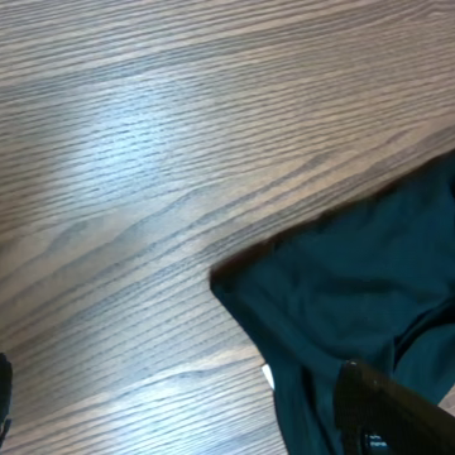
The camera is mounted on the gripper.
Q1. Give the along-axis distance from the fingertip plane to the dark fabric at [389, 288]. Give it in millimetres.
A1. 188 millimeters.

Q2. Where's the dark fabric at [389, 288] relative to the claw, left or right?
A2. Right.

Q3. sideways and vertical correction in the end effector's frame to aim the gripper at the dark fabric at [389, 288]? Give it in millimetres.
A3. Right 163 millimeters and down 106 millimeters.

